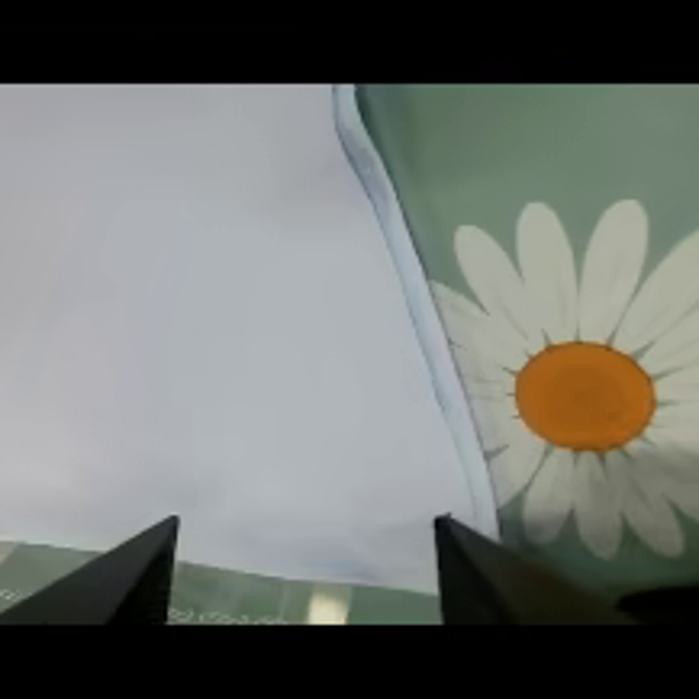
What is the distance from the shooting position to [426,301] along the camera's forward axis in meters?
0.231

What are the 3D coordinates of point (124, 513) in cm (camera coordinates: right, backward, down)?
(-11.0, -35.0, 8.0)

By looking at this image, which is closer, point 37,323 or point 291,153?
point 291,153

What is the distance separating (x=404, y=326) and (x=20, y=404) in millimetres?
198

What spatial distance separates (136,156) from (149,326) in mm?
66

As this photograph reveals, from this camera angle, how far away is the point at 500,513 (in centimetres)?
25.5

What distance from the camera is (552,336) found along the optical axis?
0.218 meters

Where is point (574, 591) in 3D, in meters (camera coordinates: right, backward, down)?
(0.045, -0.148, 0.048)

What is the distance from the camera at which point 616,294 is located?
205 mm

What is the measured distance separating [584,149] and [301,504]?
0.171 meters

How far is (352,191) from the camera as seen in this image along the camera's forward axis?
0.739ft

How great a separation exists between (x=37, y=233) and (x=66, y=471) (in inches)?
4.82

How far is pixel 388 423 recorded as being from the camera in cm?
26.0

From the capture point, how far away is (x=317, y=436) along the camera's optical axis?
0.277 metres

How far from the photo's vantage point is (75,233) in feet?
0.914

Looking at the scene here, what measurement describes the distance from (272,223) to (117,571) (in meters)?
0.129

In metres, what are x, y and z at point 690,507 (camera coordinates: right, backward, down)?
(0.102, -0.227, 0.048)

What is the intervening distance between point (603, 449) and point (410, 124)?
112 millimetres

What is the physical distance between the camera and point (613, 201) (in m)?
0.197

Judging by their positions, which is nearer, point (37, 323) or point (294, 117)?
point (294, 117)
